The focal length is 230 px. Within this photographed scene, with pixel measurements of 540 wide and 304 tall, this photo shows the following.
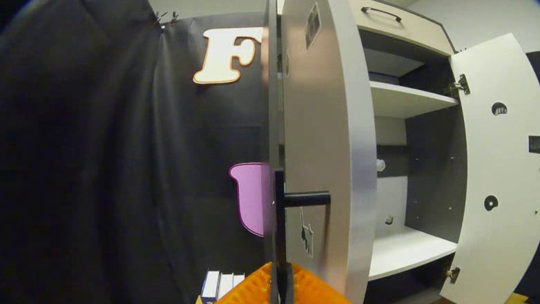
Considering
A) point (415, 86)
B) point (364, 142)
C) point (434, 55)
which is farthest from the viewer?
point (415, 86)

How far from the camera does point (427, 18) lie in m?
0.410

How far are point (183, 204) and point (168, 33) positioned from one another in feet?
2.645

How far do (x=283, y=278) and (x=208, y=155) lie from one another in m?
0.669

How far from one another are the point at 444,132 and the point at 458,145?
72 mm

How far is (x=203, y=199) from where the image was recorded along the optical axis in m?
0.728

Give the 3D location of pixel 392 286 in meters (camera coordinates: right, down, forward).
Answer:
(0.389, 0.494, 0.510)

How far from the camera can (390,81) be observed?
67.9cm

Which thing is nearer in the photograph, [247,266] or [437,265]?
[437,265]

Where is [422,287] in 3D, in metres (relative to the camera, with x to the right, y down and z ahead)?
(0.472, 0.483, 0.441)

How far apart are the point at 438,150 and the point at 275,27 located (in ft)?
1.890

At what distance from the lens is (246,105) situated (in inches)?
29.36

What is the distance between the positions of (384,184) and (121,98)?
0.889 m

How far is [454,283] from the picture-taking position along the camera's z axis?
0.335 metres

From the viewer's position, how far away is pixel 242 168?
73.5cm

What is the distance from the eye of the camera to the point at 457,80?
396 millimetres

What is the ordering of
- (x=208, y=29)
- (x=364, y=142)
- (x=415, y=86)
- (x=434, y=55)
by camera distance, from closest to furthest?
(x=364, y=142) < (x=434, y=55) < (x=415, y=86) < (x=208, y=29)

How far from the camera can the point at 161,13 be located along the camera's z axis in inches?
27.40

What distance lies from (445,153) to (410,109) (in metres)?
0.180

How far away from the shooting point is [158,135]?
0.724 m

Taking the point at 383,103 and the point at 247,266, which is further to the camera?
the point at 247,266

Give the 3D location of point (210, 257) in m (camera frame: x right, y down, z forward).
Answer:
(-0.230, 0.439, 0.715)

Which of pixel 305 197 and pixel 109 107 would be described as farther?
pixel 109 107
